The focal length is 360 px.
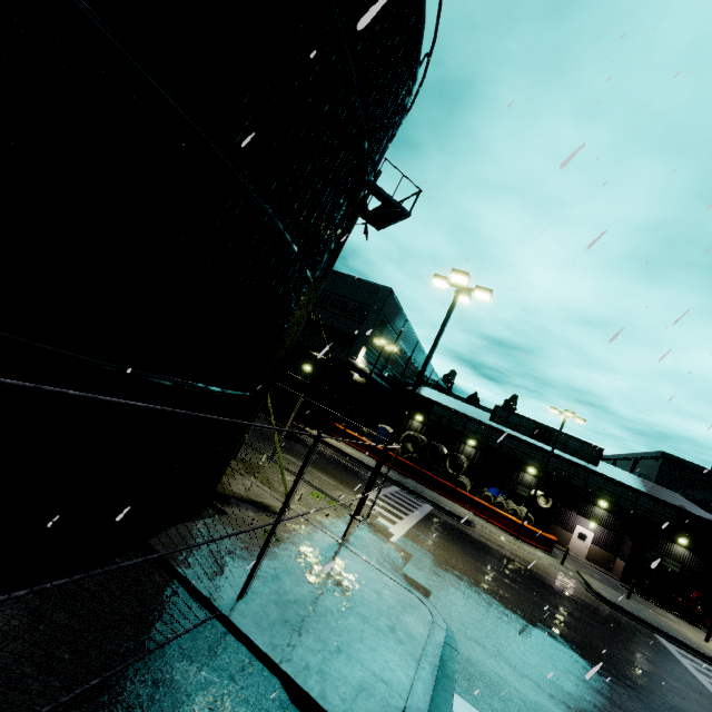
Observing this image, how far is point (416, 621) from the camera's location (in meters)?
7.84

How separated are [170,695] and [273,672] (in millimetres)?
1432

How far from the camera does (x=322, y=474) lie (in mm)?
17922

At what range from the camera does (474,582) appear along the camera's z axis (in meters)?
13.0

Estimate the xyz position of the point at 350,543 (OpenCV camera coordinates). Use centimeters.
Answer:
(-15, 566, 1075)

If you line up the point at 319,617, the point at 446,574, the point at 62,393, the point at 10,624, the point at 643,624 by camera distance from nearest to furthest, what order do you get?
the point at 62,393
the point at 10,624
the point at 319,617
the point at 446,574
the point at 643,624

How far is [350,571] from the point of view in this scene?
867 cm

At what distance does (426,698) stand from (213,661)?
3451 mm

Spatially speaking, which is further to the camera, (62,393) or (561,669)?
(561,669)

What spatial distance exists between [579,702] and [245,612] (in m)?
8.46

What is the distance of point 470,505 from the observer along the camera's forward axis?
90.4 feet

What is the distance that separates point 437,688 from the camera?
636cm

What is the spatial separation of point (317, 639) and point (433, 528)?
13439mm

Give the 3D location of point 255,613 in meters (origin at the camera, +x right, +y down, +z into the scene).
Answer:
(-1.62, 4.14, 5.72)

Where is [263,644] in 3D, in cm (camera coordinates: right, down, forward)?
(-135, 420, 518)

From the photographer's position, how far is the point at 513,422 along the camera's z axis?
39125 millimetres

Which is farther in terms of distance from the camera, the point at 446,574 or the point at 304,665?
the point at 446,574

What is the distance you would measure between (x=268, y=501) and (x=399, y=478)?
1798cm

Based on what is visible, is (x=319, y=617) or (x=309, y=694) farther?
(x=319, y=617)

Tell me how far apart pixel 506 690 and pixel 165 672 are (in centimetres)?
631

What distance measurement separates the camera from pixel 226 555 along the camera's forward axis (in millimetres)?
6875

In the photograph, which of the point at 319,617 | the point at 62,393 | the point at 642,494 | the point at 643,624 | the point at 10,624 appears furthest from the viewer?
the point at 642,494

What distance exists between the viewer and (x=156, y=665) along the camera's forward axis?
4.29 meters
